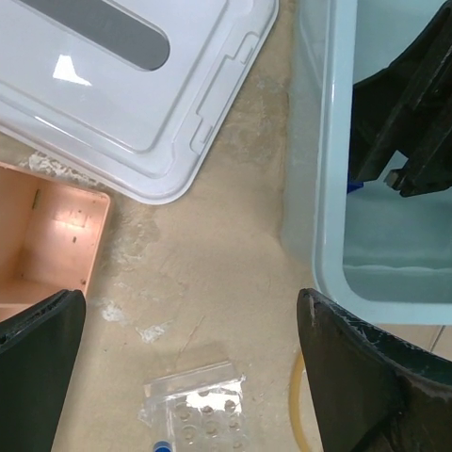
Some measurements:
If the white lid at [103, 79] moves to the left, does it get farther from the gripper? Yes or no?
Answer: Yes.
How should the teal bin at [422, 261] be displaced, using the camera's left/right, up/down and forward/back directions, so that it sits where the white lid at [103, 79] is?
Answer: Left: 27.2 centimeters, up: 14.3 centimeters, back: 5.1 centimeters.
